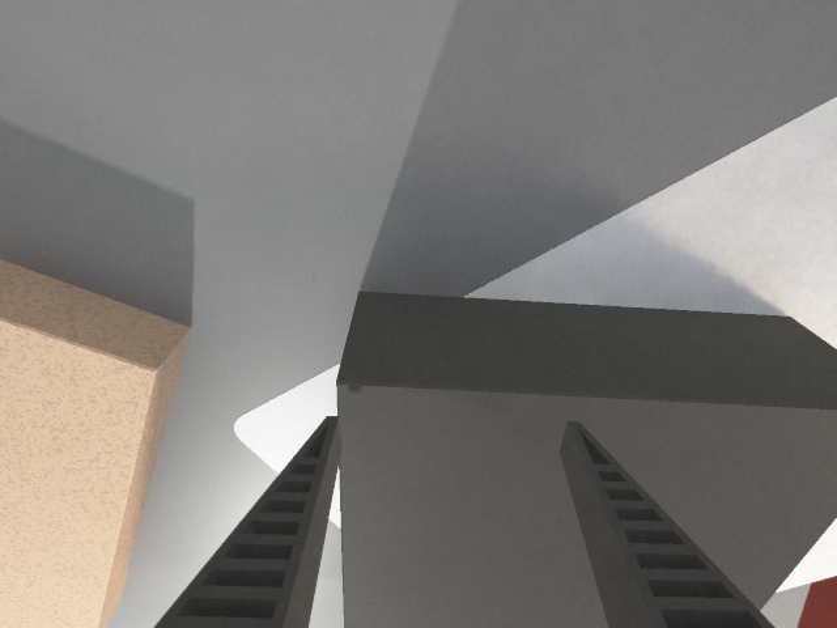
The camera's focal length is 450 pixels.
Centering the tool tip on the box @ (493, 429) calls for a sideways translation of 1.4 cm to the right.
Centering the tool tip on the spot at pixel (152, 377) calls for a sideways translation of 11.2 cm to the left.
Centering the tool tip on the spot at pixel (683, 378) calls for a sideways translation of 7.8 cm to the right.
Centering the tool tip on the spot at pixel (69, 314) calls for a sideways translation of 14.6 cm to the left.
